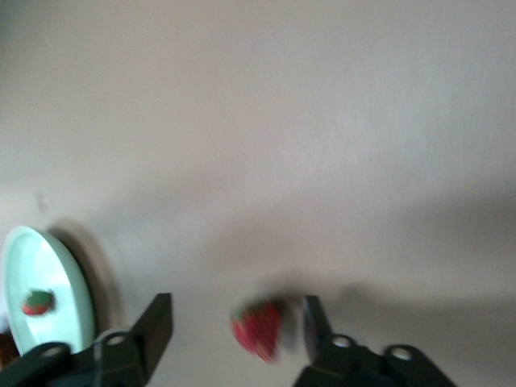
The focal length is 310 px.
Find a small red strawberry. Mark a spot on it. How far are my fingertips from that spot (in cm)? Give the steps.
Where the fingertips would meet: pixel (239, 308), depth ≈ 16.4 cm
Small red strawberry: pixel (256, 322), depth ≈ 19.0 cm
Ahead = object depth - fingertip depth = 19.0 - 16.4 = 2.6 cm
Right of the fingertips ≈ 0.9 cm
Down from the fingertips ≈ 1.8 cm
Total distance = √(ahead² + right² + down²) = √(2.6² + 0.9² + 1.8²) = 3.3 cm
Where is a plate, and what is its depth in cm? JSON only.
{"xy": [38, 262], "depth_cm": 39.8}
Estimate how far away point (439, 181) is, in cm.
14.9
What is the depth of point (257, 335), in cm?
18.6
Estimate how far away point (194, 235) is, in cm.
24.5
